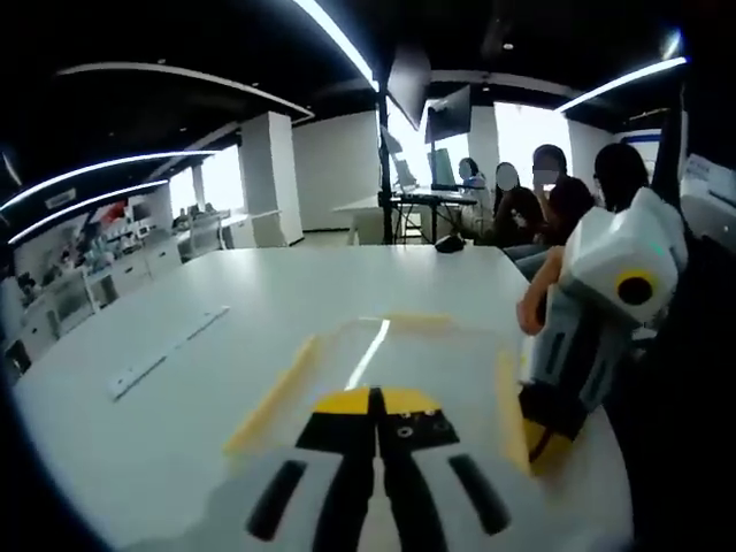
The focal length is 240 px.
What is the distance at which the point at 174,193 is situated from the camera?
4.430 metres

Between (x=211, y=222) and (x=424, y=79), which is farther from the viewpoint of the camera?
(x=211, y=222)

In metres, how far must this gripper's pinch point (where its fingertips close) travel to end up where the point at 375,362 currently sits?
0.152

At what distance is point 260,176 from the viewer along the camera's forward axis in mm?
3837

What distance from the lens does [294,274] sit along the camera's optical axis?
580mm

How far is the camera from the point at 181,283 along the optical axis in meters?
0.589

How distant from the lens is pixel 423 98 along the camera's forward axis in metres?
0.927

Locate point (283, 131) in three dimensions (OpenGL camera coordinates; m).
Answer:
(-1.723, 2.779, -3.864)

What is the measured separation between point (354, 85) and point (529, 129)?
11.414ft

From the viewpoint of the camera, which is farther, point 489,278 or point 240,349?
point 489,278

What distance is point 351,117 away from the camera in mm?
4303

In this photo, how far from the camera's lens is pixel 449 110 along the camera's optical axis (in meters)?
1.331

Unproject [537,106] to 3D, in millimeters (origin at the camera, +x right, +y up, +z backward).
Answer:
(3255, 3331, -3032)

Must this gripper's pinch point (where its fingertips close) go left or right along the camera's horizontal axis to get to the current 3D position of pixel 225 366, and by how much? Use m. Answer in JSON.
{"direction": "left", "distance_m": 0.191}

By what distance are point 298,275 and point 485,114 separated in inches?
198.53

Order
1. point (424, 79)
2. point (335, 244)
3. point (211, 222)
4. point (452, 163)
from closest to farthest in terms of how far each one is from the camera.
point (424, 79), point (452, 163), point (211, 222), point (335, 244)

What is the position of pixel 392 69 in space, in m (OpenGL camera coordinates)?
(0.057, 0.580, -0.498)

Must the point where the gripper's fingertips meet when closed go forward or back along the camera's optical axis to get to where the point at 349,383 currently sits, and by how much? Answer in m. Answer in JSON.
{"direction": "forward", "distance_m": 0.113}

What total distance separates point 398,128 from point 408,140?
0.327 metres

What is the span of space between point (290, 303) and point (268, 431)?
11.09 inches

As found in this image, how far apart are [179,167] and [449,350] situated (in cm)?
735.6

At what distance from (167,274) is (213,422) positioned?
87.5cm

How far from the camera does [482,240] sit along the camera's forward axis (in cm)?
168.8

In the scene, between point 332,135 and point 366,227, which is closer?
point 366,227

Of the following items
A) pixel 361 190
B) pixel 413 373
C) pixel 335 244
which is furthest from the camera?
pixel 361 190

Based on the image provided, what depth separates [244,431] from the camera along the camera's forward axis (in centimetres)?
16.9

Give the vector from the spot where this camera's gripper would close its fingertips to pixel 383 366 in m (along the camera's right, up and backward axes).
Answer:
(0.015, -0.052, -0.137)
